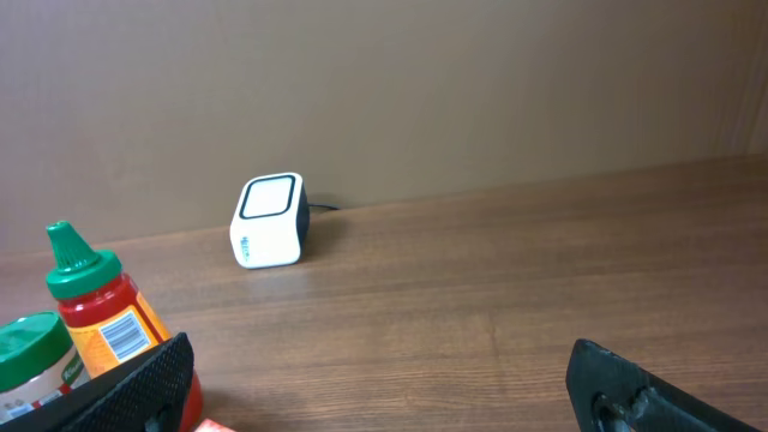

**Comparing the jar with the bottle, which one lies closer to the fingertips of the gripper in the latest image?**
The bottle.

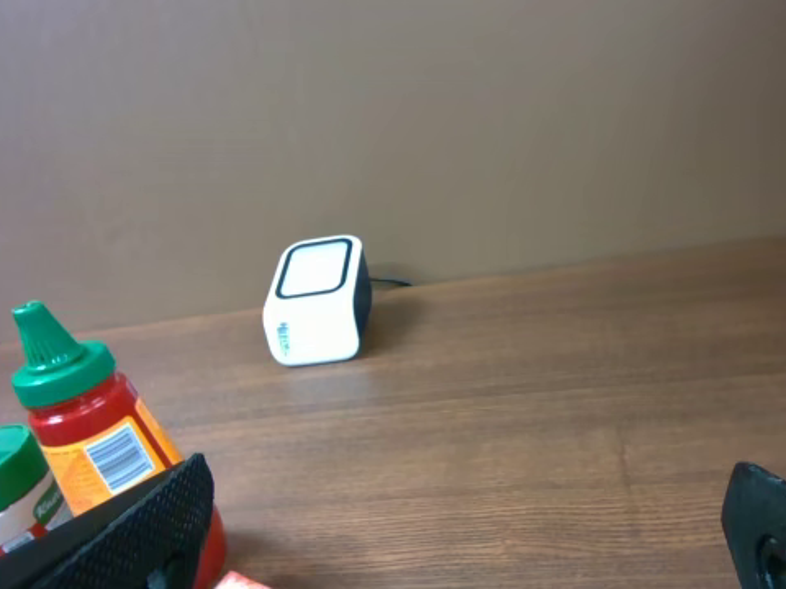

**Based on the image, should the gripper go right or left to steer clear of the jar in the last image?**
Right.

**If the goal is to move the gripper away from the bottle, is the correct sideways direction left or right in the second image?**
Right.

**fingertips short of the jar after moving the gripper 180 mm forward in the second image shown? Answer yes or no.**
No.

